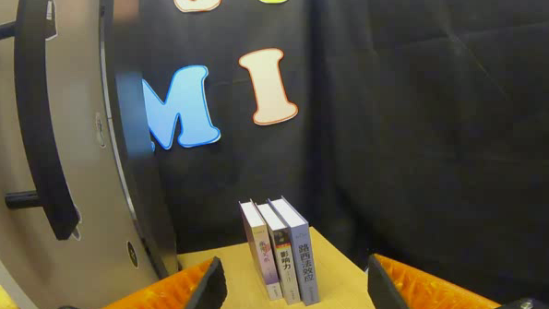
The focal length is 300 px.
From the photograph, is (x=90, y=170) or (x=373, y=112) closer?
(x=90, y=170)

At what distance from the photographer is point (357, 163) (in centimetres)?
99.3

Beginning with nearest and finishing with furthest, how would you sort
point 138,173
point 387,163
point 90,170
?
point 90,170 → point 138,173 → point 387,163

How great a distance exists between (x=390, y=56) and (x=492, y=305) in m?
0.88

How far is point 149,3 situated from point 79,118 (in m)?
0.89

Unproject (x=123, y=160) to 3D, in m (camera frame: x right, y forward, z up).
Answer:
(-0.232, 0.407, -0.016)

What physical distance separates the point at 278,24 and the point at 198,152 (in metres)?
0.61

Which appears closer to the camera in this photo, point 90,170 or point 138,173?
point 90,170

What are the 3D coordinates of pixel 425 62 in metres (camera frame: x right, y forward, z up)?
(0.422, 0.700, 0.286)

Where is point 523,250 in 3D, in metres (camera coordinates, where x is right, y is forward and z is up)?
(0.608, 0.495, -0.295)

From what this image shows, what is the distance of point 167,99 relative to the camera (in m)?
0.93

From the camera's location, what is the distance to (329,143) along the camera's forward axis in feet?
3.56

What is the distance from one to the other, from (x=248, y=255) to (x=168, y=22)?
93.5 centimetres

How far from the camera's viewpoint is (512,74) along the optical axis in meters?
0.49

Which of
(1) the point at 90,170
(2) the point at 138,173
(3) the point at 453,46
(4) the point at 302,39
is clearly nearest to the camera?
(1) the point at 90,170

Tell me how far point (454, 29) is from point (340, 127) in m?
0.56

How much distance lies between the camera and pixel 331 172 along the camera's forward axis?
109.0 centimetres

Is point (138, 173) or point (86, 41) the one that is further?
point (138, 173)

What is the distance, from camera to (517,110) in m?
0.49

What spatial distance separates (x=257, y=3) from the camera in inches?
38.79

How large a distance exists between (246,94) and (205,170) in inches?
12.95

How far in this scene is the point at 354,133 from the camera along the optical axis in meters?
0.98

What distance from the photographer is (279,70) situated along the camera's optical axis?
3.323 feet
